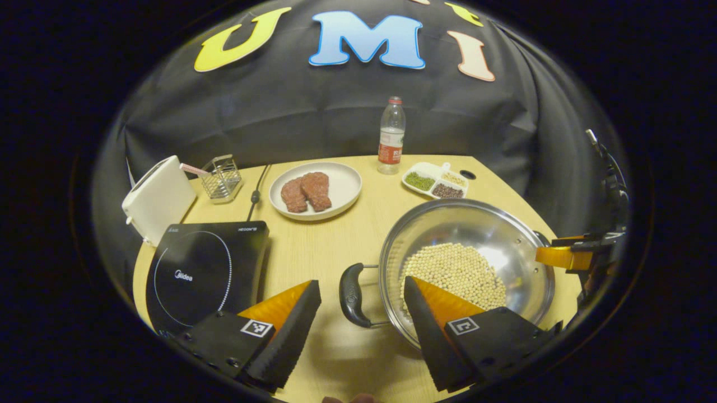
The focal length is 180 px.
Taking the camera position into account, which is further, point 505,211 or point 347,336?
point 505,211

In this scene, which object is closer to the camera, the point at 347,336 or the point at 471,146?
the point at 347,336

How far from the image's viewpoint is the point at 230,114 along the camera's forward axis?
344 millimetres

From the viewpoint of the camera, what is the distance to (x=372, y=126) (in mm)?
481

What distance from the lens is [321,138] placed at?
18.87 inches

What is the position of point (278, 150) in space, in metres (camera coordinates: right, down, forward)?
(-0.241, -0.180, 0.475)

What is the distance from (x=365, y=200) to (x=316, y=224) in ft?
0.393

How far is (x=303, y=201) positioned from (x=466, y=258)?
32.1 cm

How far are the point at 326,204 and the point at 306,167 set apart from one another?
0.165 m

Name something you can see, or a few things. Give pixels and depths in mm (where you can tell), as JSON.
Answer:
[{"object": "wire basket", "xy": [222, 178]}, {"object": "water bottle", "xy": [391, 137]}, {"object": "white toaster", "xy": [158, 198]}, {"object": "power cord", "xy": [255, 193]}, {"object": "black induction cooktop", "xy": [204, 274]}, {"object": "steel pot", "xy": [504, 235], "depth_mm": 220}]

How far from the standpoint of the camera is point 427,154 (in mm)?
546

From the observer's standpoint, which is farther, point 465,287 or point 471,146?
point 471,146

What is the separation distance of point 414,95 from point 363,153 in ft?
0.872

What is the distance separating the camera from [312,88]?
0.365m

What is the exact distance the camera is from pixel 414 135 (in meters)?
0.505

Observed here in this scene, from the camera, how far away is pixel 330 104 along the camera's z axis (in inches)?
16.19

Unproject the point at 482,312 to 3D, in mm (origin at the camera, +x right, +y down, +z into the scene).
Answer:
(74, 74, 68)

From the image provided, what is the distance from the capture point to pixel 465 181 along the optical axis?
0.395m
